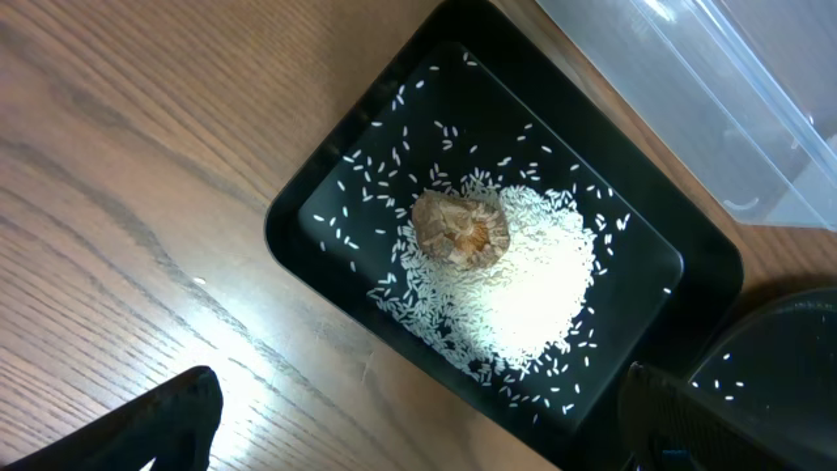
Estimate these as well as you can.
- pre-approach TCP alignment for the black tray near 495,89: 4.9 centimeters to the right, 3.5 centimeters up
- the black tray near 495,89 forward separation from the fingertips along the tool axis: 22.6 centimeters
